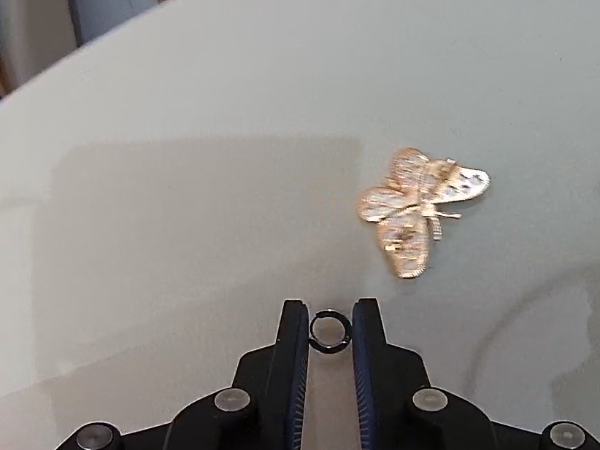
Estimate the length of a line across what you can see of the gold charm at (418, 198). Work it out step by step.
Real span ≈ 3.6 cm
Edge pixels: (381, 247), (448, 159)
Span in pixels = sqrt((448 - 381)^2 + (247 - 159)^2) = 111 px
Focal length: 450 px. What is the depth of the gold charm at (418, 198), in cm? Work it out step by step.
Depth = focal length * real span / span in pixels = 450 * 3.6 / 111 = 14.6 cm
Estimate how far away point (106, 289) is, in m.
0.140
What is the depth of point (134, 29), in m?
0.157
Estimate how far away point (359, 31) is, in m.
0.152
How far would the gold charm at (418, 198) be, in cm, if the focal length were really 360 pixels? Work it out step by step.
Depth = focal length * real span / span in pixels = 360 * 3.6 / 111 = 11.7 cm
